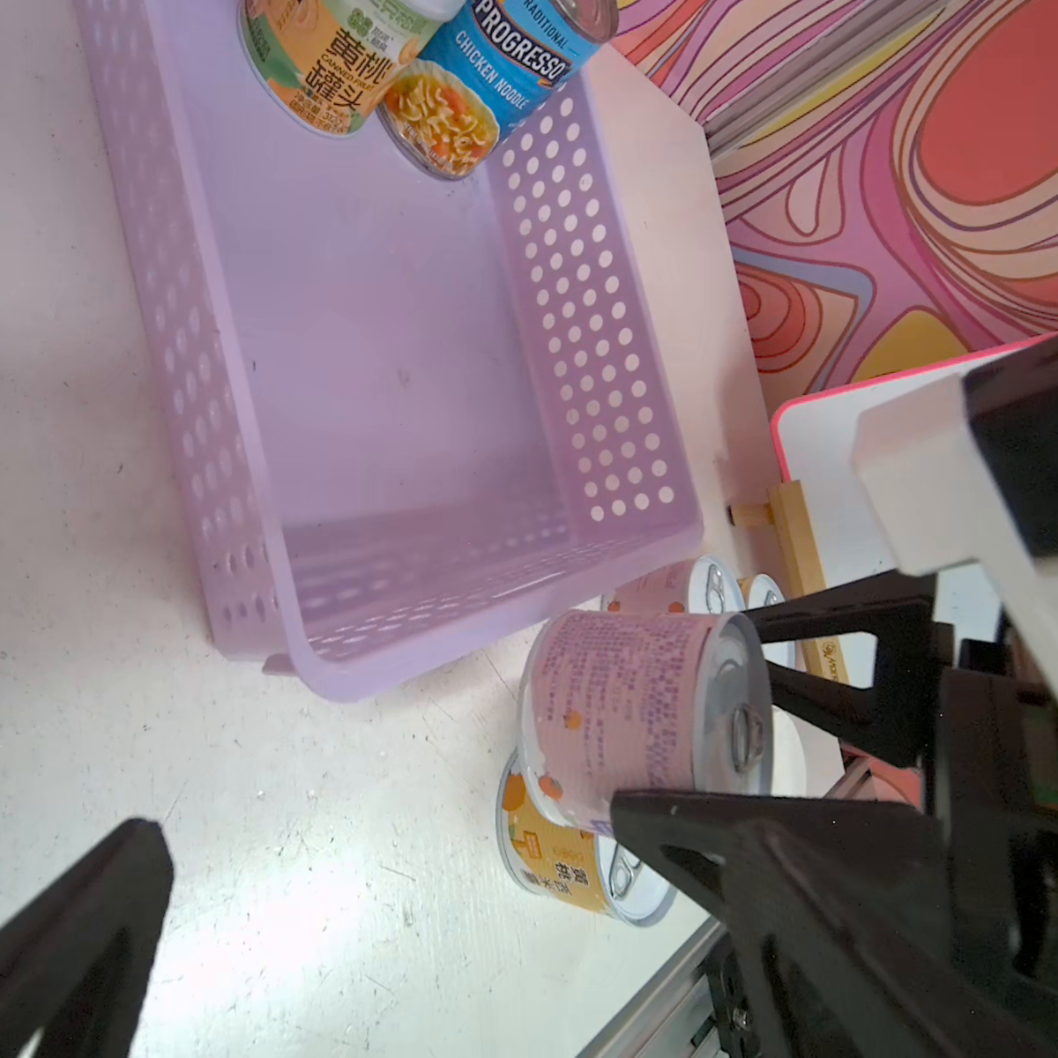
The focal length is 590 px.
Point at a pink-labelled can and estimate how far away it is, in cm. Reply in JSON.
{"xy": [645, 703], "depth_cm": 17.6}
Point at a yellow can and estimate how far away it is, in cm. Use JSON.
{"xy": [328, 49], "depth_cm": 26.8}
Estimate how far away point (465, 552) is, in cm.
31.4
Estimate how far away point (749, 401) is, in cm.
63.0
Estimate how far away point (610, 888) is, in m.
0.256
